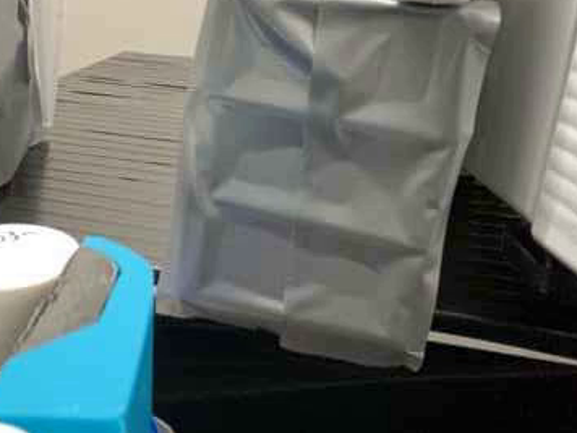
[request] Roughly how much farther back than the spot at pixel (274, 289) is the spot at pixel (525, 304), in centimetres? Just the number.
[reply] 3.9
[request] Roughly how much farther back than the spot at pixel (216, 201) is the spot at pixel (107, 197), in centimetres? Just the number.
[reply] 12.0
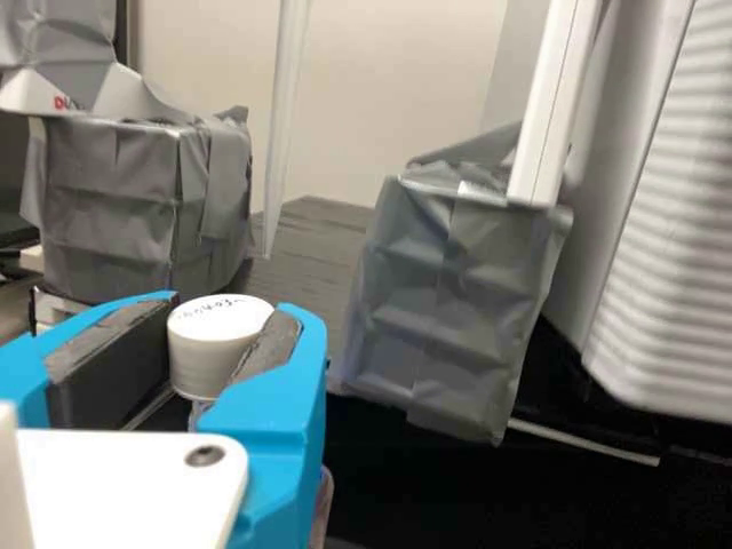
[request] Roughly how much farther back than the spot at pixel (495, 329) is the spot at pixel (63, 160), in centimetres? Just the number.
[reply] 6.2
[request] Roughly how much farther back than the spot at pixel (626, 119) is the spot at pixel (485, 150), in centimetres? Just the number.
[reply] 4.1
